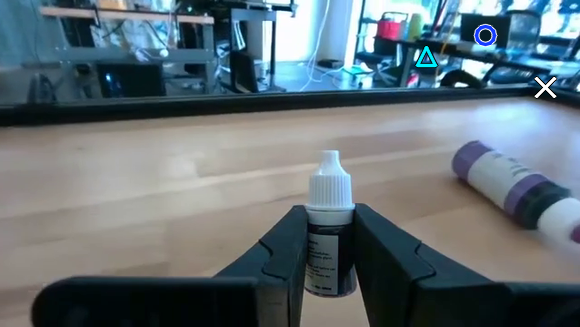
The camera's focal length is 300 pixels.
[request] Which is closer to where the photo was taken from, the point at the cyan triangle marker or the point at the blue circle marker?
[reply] point at the blue circle marker
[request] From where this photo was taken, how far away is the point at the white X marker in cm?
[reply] 57
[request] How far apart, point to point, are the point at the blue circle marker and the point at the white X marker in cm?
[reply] 177
